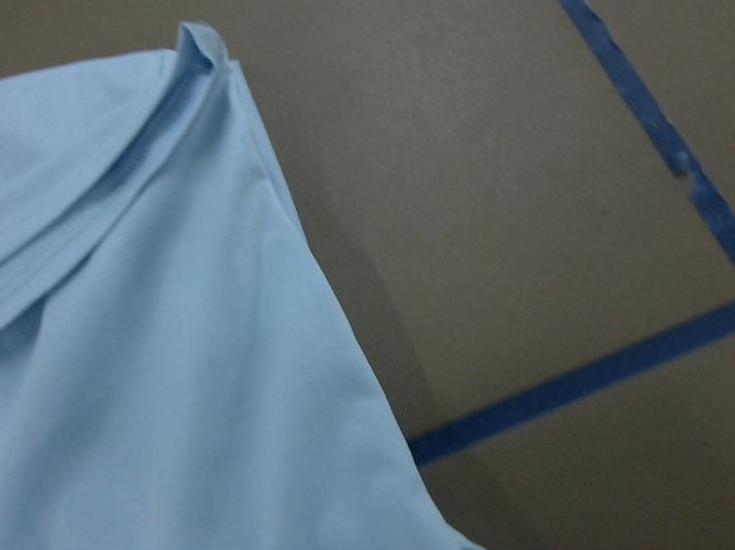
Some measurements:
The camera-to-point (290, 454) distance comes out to 20.1 cm.
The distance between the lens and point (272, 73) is 25.5 cm.
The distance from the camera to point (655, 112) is 21.8 cm.
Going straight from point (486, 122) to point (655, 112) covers 6.2 cm.
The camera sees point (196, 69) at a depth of 25.3 cm.
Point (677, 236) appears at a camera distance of 20.4 cm.
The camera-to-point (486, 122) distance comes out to 23.0 cm.
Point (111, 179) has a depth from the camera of 24.5 cm.
